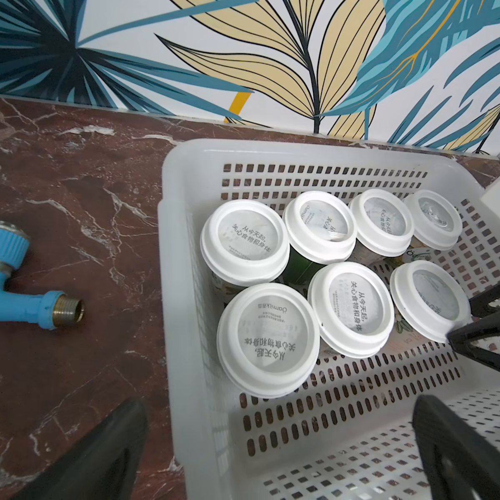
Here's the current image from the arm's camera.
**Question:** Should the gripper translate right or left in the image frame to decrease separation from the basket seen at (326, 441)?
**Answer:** Right.

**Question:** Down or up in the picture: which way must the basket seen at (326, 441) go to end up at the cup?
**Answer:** Up.

